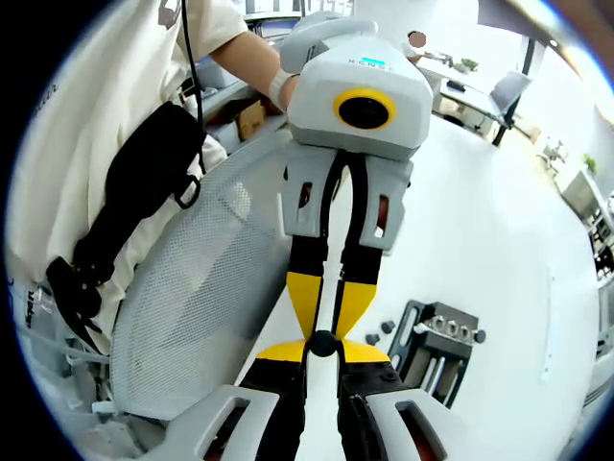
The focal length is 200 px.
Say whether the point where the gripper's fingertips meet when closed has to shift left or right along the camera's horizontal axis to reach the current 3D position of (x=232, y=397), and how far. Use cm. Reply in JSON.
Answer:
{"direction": "left", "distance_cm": 3.1}

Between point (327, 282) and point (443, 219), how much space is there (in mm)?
255

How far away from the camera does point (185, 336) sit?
204 mm

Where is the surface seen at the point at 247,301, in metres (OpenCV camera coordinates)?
(-0.105, 0.088, 0.288)

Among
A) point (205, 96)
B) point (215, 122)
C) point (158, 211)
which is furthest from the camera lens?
point (215, 122)

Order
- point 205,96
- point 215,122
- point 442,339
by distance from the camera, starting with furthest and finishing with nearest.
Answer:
point 215,122 → point 205,96 → point 442,339

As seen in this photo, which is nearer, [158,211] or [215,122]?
[158,211]

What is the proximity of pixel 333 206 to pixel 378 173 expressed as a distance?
0.788 feet

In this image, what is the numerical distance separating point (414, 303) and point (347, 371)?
239 mm

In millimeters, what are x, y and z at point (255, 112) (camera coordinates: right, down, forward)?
(-508, -1081, 1382)

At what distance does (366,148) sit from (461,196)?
15.68 inches

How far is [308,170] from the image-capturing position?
119 millimetres

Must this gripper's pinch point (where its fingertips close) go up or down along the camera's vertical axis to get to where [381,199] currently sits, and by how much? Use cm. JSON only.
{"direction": "up", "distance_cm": 9.0}

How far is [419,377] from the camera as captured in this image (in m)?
0.197

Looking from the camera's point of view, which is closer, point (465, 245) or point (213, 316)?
point (213, 316)

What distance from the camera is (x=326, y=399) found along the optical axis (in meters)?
0.215

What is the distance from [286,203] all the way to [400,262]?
243 mm

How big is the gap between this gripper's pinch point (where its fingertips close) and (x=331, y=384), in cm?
16.3

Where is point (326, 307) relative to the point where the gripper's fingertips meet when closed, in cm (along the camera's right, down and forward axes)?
(1.0, 2.9, 15.2)

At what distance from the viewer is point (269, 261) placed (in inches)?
12.49

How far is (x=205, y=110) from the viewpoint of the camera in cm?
87.7

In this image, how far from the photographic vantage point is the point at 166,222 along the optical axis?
0.181 m

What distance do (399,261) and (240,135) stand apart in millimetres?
1620

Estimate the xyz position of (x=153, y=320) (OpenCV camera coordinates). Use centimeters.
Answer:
(-19.4, 9.1, 17.0)

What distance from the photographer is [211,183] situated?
22.1 cm

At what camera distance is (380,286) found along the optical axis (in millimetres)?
288

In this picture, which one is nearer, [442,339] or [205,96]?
[442,339]
